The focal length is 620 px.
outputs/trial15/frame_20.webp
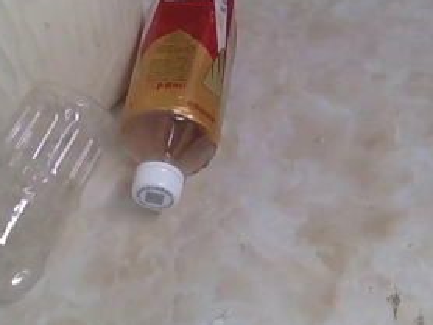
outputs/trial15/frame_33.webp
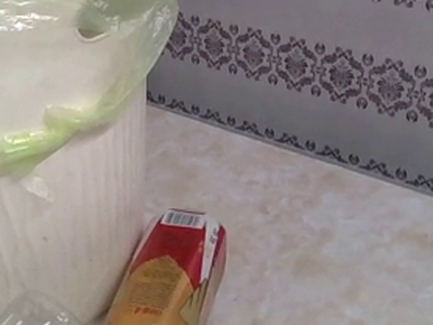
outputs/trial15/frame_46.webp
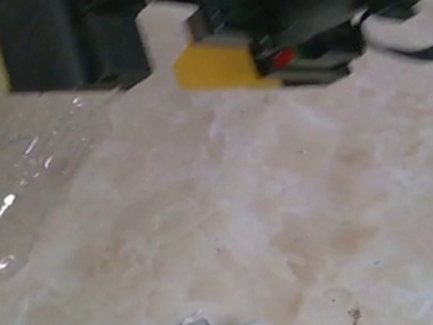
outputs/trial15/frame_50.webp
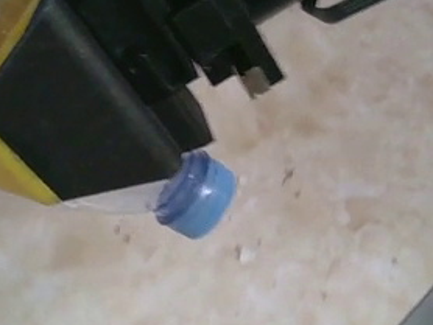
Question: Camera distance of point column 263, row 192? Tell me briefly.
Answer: Maybe 449 mm.

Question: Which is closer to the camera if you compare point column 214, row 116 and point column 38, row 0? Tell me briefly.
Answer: Point column 38, row 0 is nearer.

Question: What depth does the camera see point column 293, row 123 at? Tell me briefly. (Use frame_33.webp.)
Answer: Depth: 796 mm.

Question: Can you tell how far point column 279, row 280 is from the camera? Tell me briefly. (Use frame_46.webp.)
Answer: About 396 mm from the camera.

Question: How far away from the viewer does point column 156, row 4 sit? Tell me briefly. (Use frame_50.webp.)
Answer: About 149 mm from the camera.

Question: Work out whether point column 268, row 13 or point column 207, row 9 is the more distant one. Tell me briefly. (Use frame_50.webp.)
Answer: Point column 268, row 13, I'd say.

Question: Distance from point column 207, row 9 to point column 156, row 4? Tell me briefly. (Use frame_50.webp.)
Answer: I get 13 mm.

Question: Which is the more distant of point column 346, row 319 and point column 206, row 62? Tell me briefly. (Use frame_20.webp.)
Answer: Looks like point column 206, row 62.

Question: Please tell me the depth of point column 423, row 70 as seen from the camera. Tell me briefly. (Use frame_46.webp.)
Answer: It's about 508 mm away.

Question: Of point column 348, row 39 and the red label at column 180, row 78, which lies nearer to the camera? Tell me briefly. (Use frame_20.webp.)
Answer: Should be the red label at column 180, row 78.

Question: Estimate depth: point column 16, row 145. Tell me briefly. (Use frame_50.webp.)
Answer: I'd say 159 mm.

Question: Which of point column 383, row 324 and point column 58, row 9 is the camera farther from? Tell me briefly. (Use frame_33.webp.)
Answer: Farther: point column 383, row 324

